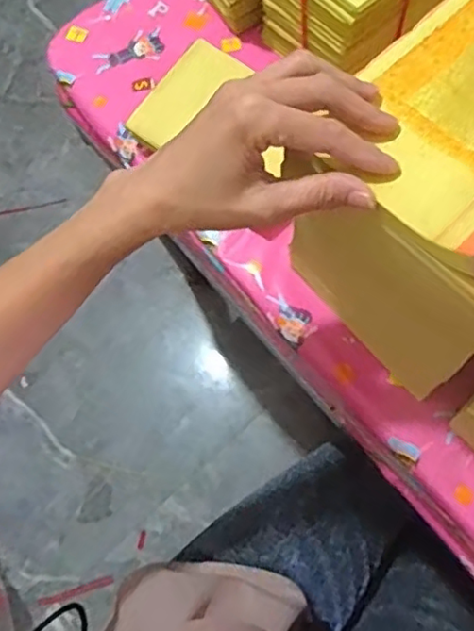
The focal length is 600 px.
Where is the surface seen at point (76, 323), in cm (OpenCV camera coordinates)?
(-35.0, 0.4, 139.0)

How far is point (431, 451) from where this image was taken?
49.2cm

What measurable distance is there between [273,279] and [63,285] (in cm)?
24.4

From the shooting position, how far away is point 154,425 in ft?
4.22

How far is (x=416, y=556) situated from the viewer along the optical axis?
0.72 metres

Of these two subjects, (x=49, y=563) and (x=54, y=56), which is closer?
(x=54, y=56)

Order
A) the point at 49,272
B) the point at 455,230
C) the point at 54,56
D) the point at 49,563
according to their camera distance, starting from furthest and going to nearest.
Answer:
the point at 49,563, the point at 54,56, the point at 49,272, the point at 455,230

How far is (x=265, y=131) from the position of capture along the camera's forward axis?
10.98 inches

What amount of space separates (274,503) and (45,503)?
0.72 meters

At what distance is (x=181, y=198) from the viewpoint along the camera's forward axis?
1.007ft

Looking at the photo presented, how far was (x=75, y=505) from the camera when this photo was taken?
49.26 inches

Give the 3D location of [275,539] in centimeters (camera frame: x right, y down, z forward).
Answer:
(4.1, 21.5, 64.5)

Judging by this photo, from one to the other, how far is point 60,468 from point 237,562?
729 millimetres

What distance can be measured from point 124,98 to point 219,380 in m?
0.78

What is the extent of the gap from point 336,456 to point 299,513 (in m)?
0.08

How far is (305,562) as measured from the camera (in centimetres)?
64.0

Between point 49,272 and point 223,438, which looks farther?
point 223,438

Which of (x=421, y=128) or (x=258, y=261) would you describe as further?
(x=258, y=261)

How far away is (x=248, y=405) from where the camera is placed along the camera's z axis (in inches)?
50.49

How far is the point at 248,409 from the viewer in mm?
1279

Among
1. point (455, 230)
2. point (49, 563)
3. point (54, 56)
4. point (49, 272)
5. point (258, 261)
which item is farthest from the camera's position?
point (49, 563)

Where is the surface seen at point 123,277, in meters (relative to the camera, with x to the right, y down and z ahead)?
(-0.253, -0.096, 1.394)

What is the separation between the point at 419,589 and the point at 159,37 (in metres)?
0.66
